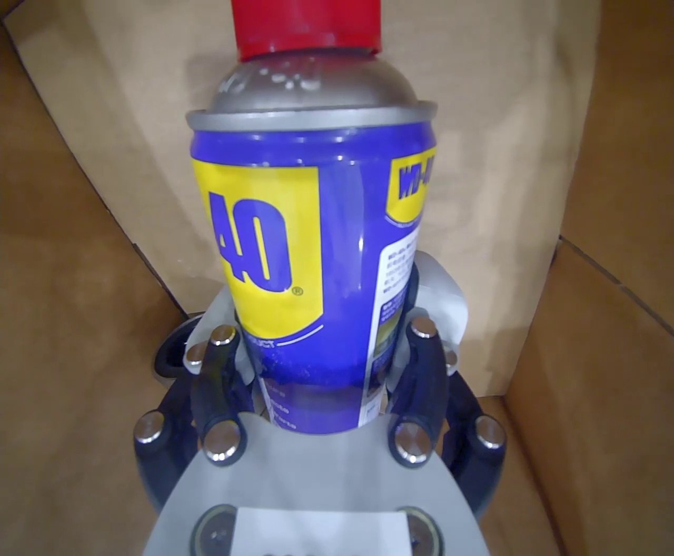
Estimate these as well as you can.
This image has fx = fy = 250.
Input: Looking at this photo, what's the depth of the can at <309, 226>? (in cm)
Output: 5.4 cm
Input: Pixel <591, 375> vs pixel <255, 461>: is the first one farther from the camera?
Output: yes
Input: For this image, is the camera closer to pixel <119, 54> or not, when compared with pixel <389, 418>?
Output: no
